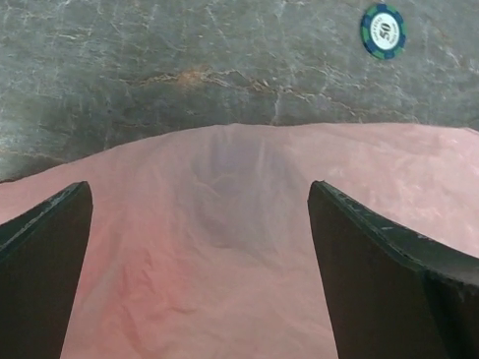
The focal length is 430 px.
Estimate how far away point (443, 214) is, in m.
0.215
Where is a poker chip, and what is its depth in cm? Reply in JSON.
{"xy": [382, 22], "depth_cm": 30.6}
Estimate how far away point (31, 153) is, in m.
0.226
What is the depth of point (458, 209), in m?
0.219
